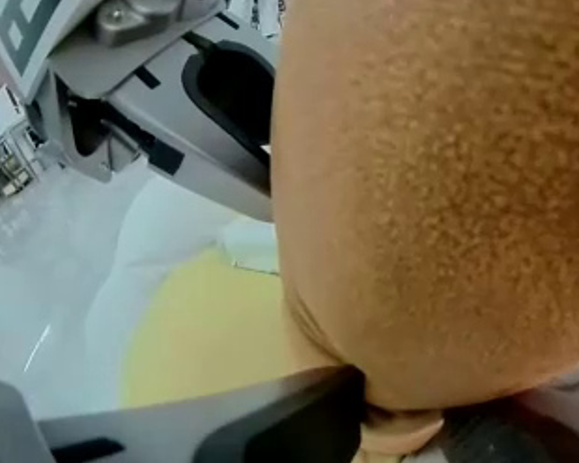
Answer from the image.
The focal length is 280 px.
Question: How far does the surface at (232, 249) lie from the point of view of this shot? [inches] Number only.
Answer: 16.8

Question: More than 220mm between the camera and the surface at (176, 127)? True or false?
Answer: false

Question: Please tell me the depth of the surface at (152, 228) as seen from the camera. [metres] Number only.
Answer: 0.540

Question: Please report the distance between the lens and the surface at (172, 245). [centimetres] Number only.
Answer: 50.7

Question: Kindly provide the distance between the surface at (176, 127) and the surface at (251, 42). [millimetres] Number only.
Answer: 80

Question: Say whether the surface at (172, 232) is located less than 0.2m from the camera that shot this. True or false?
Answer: false

